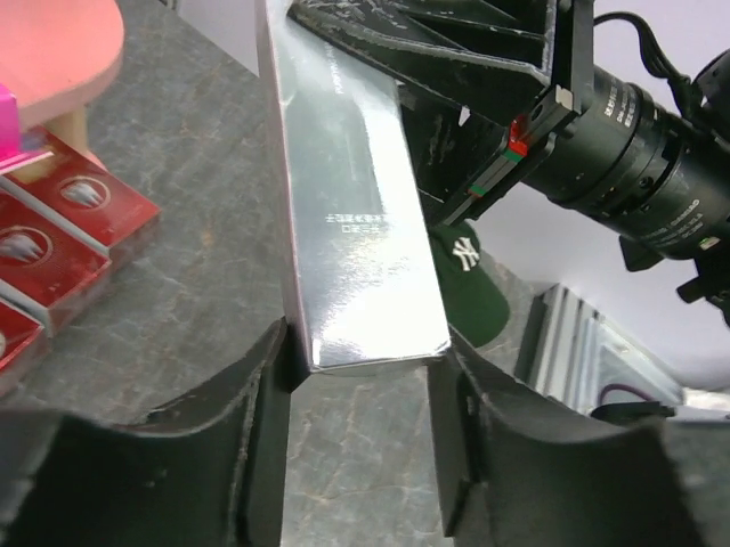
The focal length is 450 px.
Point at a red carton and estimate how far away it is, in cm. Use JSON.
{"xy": [51, 274], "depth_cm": 29.6}
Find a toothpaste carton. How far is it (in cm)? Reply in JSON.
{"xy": [24, 341], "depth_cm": 27.0}
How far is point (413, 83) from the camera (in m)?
0.144
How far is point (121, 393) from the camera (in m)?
0.340
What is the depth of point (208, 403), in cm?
8.1
